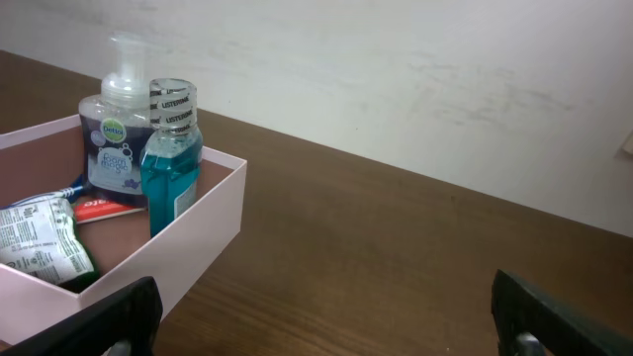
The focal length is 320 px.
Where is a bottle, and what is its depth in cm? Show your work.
Position in the image: (172, 152)
Endpoints: (141, 155), (200, 161)
Size in pixels = √((200 - 141)² + (161 - 155)²) = 59 px
Physical size ≈ 4.3 cm
Distance from the camera = focal length × physical size / size in pixels = 320 × 4.3 / 59 = 23.3 cm
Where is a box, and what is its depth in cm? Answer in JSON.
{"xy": [172, 257], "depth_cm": 24.0}
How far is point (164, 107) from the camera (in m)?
0.219
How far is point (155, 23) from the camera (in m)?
0.632
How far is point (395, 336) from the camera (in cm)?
29.0
